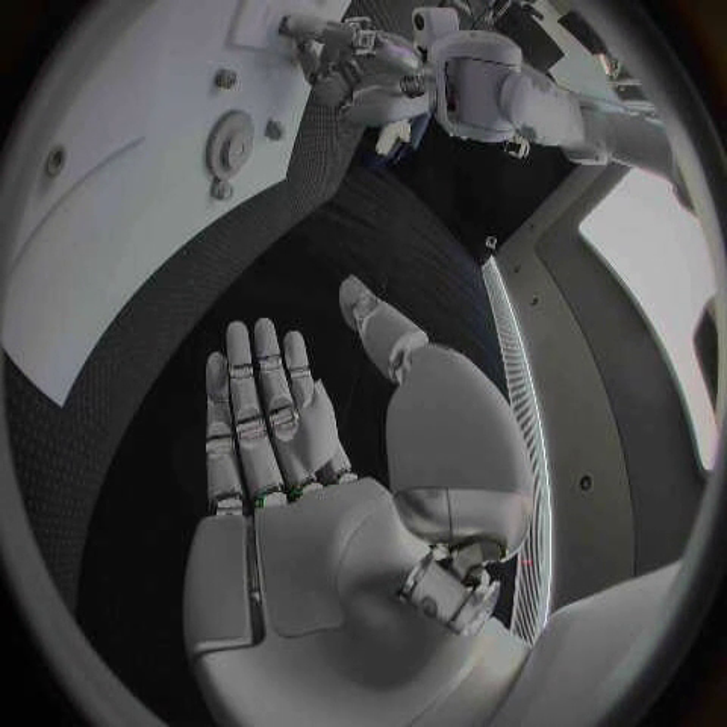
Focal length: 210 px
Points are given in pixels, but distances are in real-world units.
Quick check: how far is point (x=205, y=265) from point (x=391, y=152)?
1872mm.
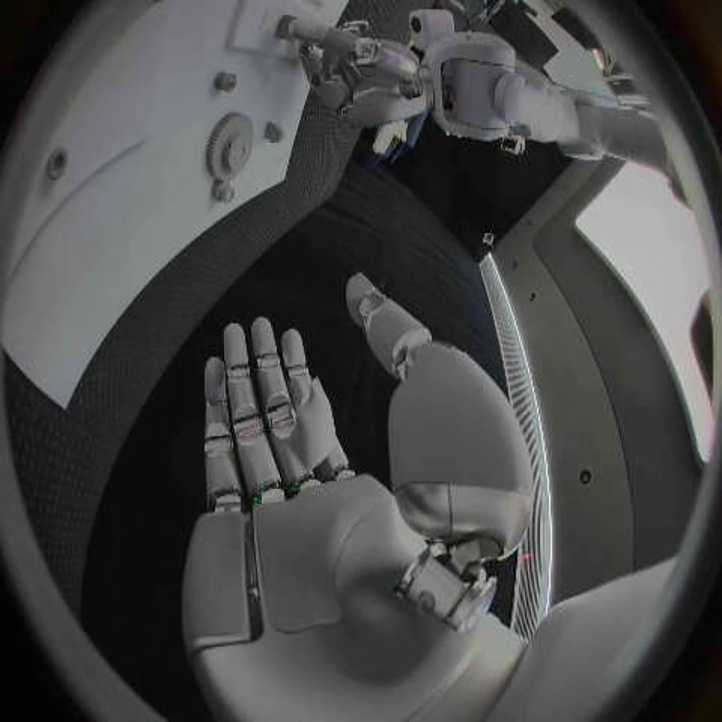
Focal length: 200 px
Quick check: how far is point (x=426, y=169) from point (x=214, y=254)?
2750mm.
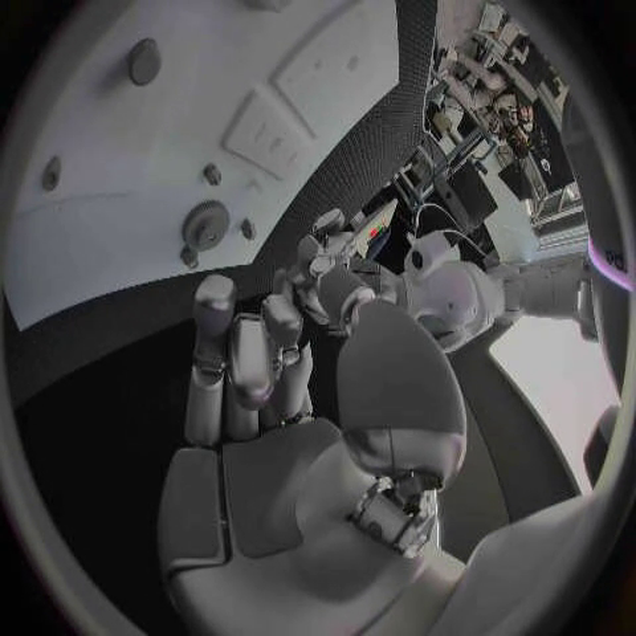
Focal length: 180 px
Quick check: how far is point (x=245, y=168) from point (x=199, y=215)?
67mm.
